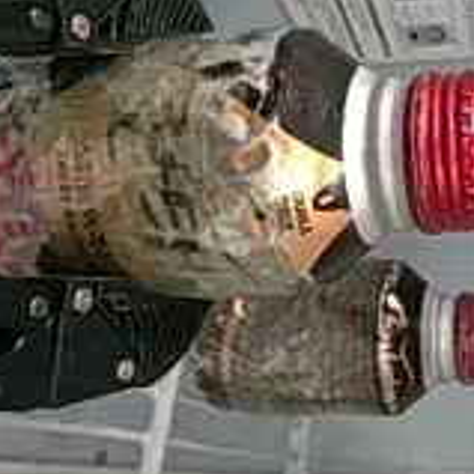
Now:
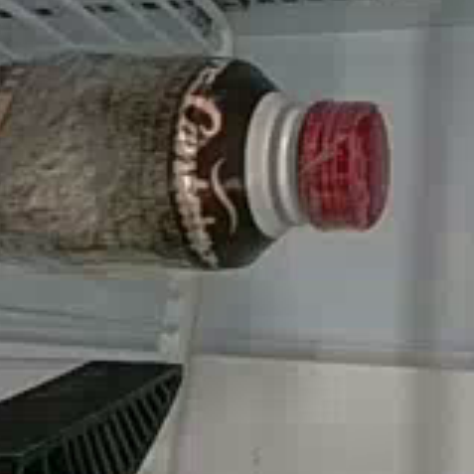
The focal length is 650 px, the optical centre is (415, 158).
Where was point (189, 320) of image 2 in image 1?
[308, 452]
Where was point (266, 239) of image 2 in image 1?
[424, 393]
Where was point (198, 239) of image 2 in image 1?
[388, 396]
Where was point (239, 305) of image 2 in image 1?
[347, 437]
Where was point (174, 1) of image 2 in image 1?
hidden
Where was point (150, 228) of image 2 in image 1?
[358, 388]
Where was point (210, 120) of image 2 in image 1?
[397, 312]
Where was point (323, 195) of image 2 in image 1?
[472, 364]
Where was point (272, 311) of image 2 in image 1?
[375, 442]
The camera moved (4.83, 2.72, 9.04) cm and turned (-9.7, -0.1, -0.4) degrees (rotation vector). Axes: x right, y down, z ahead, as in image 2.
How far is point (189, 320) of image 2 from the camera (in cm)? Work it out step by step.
Match in image 1: (308, 452)
Lens distortion: small
Corrected for the turn = (308, 452) rotated by (9.7, 0.1, 0.4) degrees = (314, 327)
Parallax in x = 314 - 189 = 125 px
Pixels from centre = 314 - 415 = -101 px
Depth = (focal length * move right - pixels from centre * move ahead) / parallax = (650 * 4.83 - (-101) * 9.04) / 125 = (3139.5 - (-913.04)) / 125 = 4052.54 / 125 = 32.4 cm
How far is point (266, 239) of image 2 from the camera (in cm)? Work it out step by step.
Match in image 1: (424, 393)
Lens distortion: small
Corrected for the turn = (424, 393) rotated by (9.7, 0.1, 0.4) degrees = (424, 275)
Parallax in x = 424 - 266 = 158 px
Pixels from centre = 424 - 415 = 9 px
Depth = (focal length * move right - pixels from centre * move ahead) / parallax = (650 * 4.83 - 9 * 9.04) / 158 = (3139.5 - 81.36) / 158 = 3058.14 / 158 = 19.4 cm
